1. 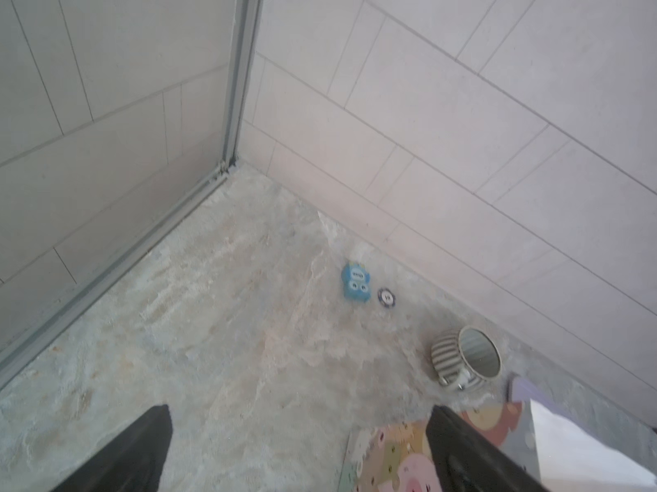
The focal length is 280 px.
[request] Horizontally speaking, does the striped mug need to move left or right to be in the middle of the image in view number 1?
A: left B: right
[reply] A
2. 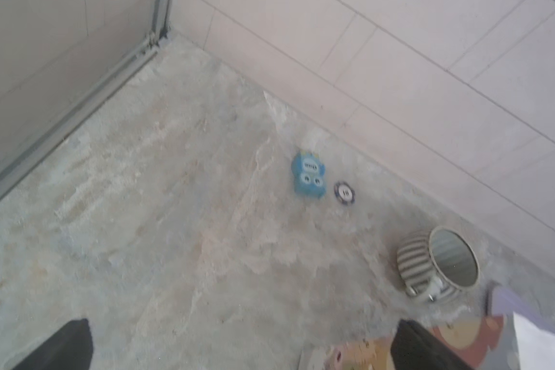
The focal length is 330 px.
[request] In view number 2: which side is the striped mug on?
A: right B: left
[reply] A
